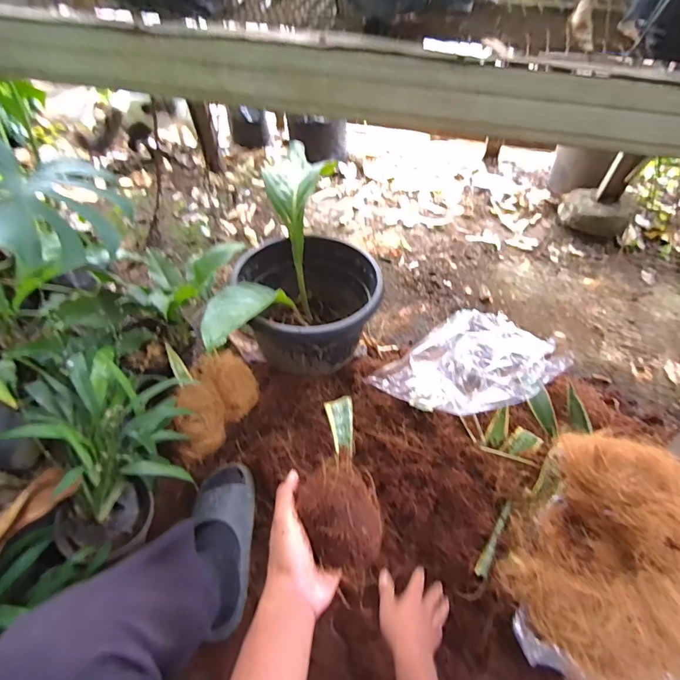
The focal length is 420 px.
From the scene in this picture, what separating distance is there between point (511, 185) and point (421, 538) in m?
1.44

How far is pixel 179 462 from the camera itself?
877 millimetres

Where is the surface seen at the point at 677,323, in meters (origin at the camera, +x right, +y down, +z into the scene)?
(0.964, -0.048, 1.199)

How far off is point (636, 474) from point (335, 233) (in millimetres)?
1091

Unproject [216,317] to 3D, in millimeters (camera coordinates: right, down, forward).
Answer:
(-237, -42, 805)

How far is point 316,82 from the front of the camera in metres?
0.53

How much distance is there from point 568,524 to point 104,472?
79.4 centimetres

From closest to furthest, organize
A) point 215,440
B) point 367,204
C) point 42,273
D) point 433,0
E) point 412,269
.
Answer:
point 433,0
point 42,273
point 215,440
point 412,269
point 367,204

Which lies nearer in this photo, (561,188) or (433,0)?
(433,0)

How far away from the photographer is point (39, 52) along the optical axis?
577 mm

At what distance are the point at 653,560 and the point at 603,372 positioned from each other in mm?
581

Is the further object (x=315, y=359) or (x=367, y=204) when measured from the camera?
(x=367, y=204)

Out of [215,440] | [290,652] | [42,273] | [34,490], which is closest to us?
[290,652]

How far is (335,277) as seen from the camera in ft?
3.52

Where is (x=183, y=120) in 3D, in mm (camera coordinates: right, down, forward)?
(-636, -894, 1704)

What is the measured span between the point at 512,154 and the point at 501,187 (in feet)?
0.80

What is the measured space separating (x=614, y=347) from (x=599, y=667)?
2.635 feet

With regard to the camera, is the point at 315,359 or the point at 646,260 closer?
the point at 315,359

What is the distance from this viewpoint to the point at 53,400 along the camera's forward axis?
0.68m

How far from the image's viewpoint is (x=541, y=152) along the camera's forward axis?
1.76 m

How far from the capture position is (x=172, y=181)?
1645mm

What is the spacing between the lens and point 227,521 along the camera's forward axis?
29.72 inches

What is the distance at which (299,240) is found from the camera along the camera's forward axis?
3.328 feet
